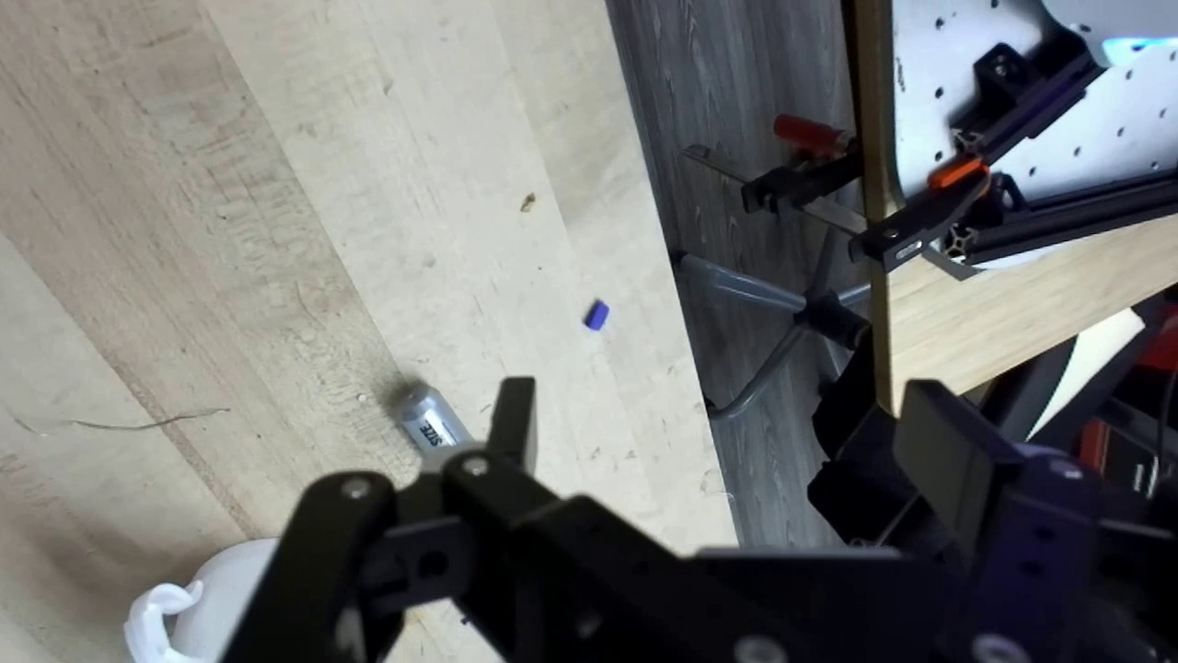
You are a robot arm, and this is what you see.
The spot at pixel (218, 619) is 45 millimetres above the table.
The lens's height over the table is 277 millimetres.
